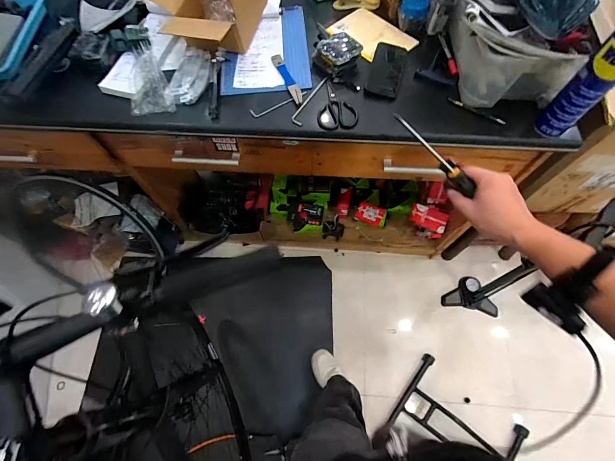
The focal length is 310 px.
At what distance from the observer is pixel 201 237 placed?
4.514 ft

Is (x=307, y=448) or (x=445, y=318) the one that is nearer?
(x=307, y=448)

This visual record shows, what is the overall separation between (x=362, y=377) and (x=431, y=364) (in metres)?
0.287

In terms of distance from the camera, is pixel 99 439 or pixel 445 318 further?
pixel 445 318

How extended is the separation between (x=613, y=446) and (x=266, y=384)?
145.5 cm

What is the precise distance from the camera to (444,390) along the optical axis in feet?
4.240

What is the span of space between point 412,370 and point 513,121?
1.033 meters

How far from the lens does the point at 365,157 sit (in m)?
0.821

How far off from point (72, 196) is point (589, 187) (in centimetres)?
193.5

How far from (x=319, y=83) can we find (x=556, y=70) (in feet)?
1.643

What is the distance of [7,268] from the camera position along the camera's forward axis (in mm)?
1256

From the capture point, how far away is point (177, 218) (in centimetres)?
129.0

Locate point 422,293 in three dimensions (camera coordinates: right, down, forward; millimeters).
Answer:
(535, 291, 1465)

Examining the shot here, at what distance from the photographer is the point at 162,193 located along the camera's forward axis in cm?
119.5

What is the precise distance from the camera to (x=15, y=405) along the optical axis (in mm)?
292

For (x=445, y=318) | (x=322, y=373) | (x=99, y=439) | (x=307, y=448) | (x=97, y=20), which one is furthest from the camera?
(x=445, y=318)

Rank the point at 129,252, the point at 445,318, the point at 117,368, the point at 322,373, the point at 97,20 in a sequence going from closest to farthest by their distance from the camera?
the point at 117,368 → the point at 97,20 → the point at 322,373 → the point at 445,318 → the point at 129,252

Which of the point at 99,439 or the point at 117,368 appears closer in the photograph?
the point at 99,439

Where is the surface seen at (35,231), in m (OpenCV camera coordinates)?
(-1.110, 0.004, 1.263)

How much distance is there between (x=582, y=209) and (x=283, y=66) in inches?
44.58

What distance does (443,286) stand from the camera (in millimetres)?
1454

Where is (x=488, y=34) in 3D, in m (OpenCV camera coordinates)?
(0.338, -0.366, 0.593)

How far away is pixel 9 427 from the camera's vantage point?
28.6 centimetres
